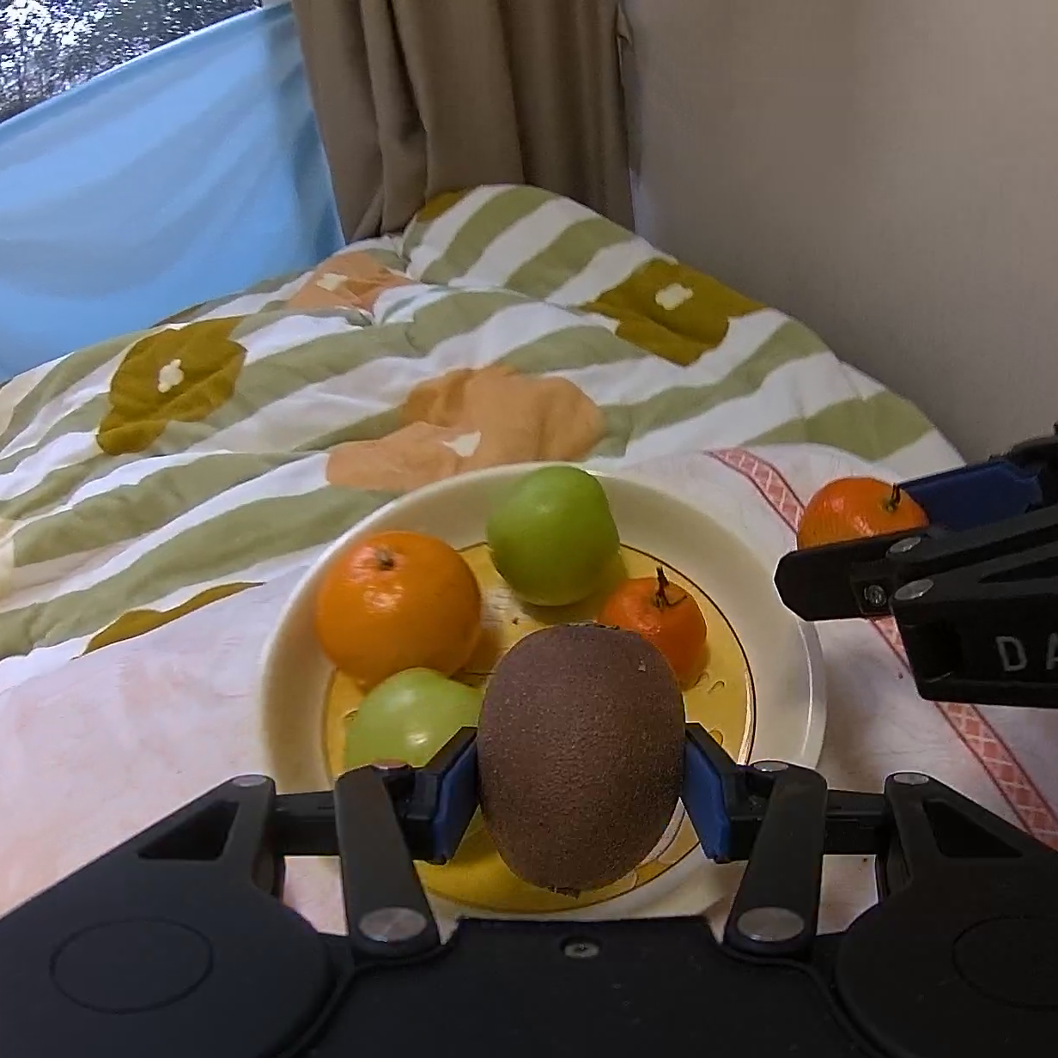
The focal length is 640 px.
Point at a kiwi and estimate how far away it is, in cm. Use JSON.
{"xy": [580, 722], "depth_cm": 12.5}
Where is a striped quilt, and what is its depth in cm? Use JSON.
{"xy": [151, 474], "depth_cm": 60.2}
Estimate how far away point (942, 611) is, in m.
0.09
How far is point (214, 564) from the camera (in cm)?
53.0
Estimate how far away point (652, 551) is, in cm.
27.0
